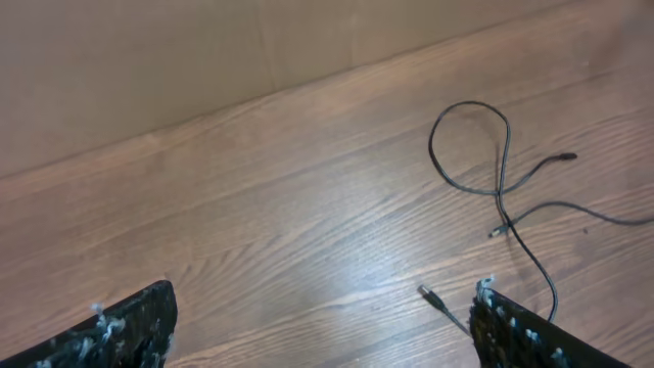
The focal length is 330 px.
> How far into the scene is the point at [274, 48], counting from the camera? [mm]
523
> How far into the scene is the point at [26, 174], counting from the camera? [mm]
571
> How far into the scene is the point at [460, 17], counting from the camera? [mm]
603
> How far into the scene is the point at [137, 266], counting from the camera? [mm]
508
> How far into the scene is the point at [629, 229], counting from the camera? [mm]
503
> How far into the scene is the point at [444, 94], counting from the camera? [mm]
601
